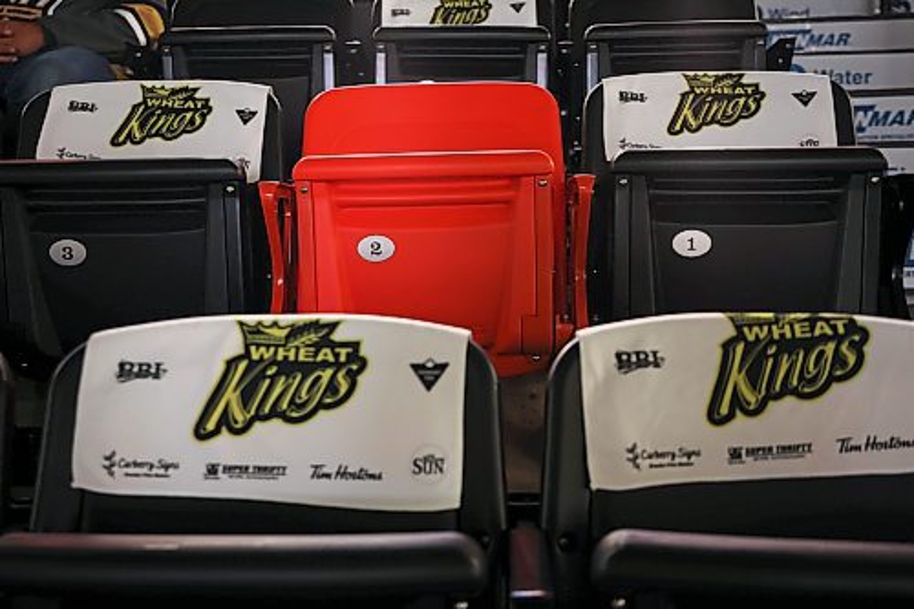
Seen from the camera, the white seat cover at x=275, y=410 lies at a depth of 1.9 metres.
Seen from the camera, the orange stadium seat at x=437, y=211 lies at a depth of 2.6 metres.
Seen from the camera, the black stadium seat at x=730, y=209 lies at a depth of 2.7 metres.
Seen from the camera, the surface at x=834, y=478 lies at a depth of 1.9 metres.
